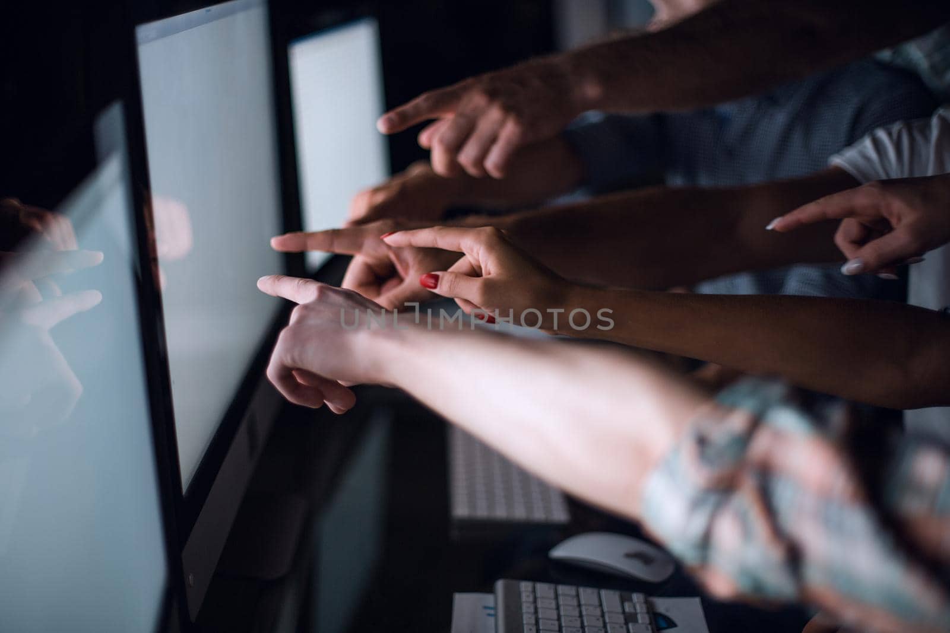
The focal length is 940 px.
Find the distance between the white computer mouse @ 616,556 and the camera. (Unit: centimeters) about 80.7 centimeters
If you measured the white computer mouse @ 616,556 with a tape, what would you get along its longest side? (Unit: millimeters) about 105 millimeters
